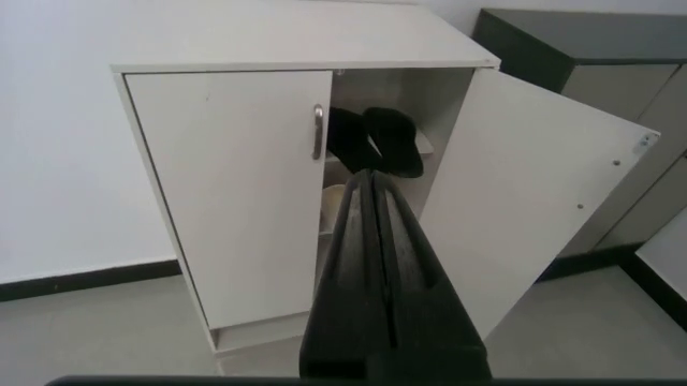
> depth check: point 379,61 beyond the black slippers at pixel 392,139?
no
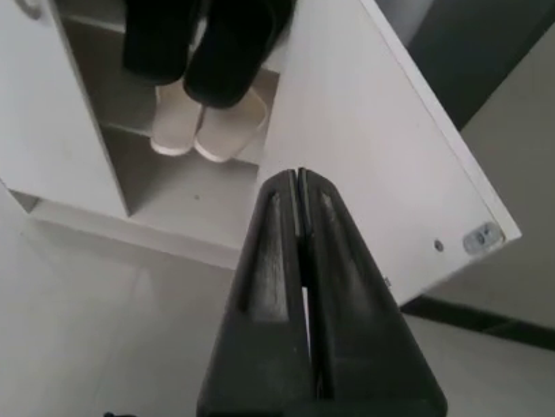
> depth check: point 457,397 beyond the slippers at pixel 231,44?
yes
